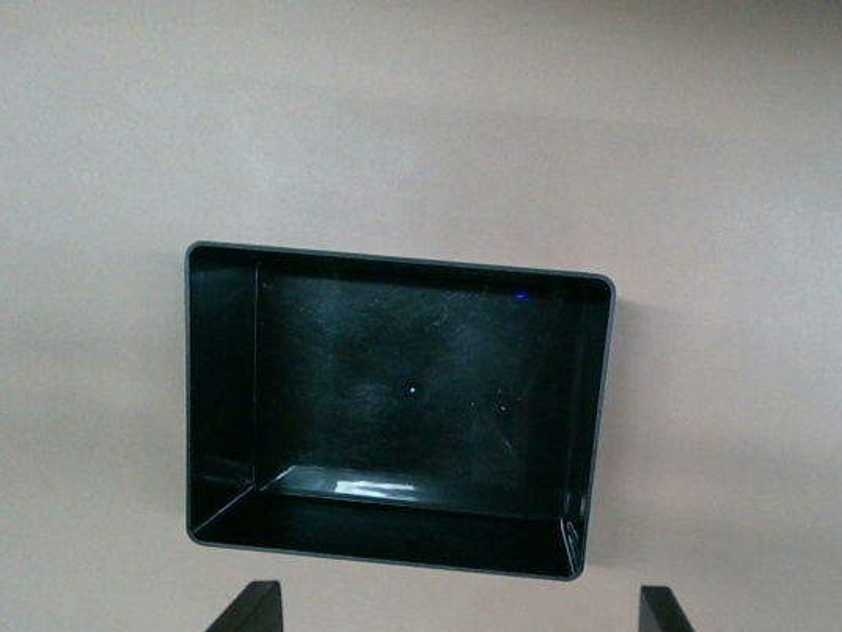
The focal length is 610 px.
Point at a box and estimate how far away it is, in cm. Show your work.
Pixel: (393, 409)
Edges: (377, 559), (402, 260)
Size in the image = sqrt((402 - 377)^2 + (559 - 260)^2) = 300 px
True size: about 25.2 cm
Distance = focal length * true size / size in the image = 610 * 25.2 / 300 = 51.2 cm
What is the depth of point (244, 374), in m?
0.55
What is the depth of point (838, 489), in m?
0.56
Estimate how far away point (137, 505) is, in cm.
59.6
